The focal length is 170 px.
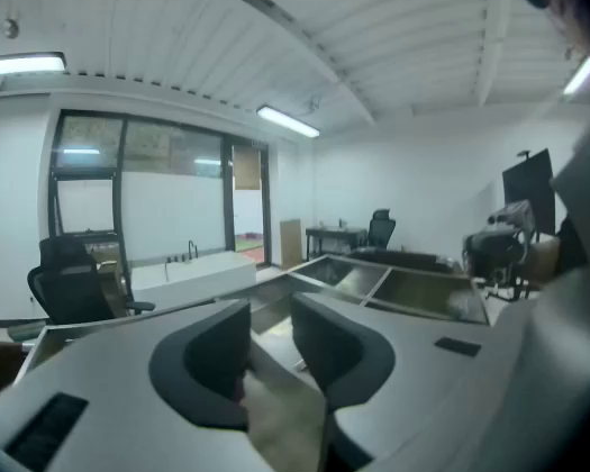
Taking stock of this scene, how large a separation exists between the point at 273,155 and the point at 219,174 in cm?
105.9

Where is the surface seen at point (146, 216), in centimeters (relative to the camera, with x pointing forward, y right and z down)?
(156.6, -176.5, -19.6)

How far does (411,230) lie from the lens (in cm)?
239.2

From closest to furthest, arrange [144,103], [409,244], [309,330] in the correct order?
[309,330] < [144,103] < [409,244]

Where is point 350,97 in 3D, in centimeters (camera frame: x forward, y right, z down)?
(170.9, 75.5, -171.2)

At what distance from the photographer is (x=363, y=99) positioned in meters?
1.898

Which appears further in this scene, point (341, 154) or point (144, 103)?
point (341, 154)

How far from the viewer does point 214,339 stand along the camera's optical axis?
66 millimetres

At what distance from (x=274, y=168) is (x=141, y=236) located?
2.304 meters

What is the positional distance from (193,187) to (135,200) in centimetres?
77.8

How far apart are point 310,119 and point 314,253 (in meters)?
2.375

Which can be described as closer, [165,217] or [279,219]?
[165,217]

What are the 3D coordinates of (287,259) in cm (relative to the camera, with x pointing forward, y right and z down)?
(308.3, -13.8, 42.1)

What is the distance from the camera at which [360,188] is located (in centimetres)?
271.9

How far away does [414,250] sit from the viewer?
2.416m

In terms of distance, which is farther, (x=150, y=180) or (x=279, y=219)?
(x=279, y=219)

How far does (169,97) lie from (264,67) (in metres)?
1.153

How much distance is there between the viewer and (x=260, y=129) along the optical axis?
236.5 cm

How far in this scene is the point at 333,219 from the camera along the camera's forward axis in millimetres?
3101

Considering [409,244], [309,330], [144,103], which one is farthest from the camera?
[409,244]

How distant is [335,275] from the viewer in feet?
1.921

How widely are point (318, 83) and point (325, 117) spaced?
81.1cm

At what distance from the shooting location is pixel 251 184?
2.667 meters
